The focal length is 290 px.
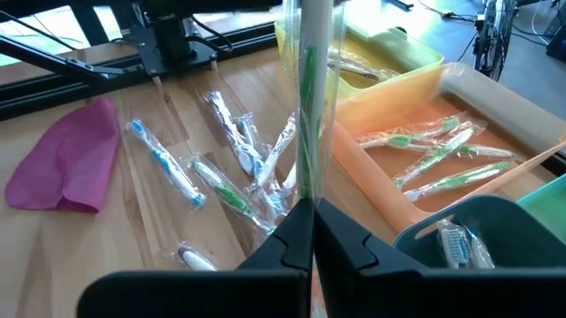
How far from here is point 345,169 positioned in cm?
37.9

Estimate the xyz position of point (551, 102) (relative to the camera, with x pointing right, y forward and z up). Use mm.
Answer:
(1702, 1839, 366)

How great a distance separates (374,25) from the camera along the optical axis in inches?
22.51

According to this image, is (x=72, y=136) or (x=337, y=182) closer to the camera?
(x=337, y=182)

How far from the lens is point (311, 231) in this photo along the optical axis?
0.251 ft

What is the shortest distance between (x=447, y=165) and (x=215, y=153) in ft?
1.04

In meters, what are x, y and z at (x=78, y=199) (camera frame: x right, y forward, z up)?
(-0.240, 0.324, -0.047)

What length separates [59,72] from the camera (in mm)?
438

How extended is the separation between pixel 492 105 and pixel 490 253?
24.6cm

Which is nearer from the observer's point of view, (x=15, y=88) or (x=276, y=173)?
(x=276, y=173)

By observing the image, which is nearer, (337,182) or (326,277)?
(326,277)

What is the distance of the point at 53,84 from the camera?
0.47m

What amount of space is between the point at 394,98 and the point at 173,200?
0.34m

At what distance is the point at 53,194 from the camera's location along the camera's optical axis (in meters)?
0.34

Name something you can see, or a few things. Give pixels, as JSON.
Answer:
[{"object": "clear wrapper", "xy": [306, 190]}]

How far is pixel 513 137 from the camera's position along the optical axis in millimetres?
407

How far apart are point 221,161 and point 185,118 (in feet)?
0.37

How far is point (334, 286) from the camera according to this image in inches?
2.90
